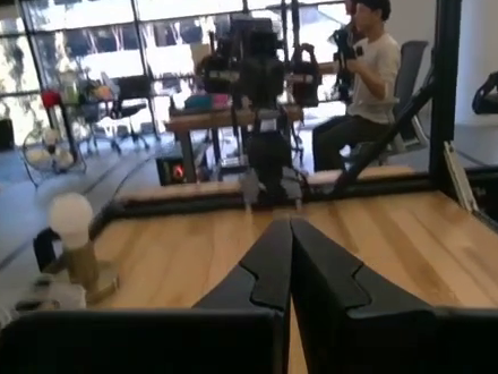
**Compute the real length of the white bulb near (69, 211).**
79 mm

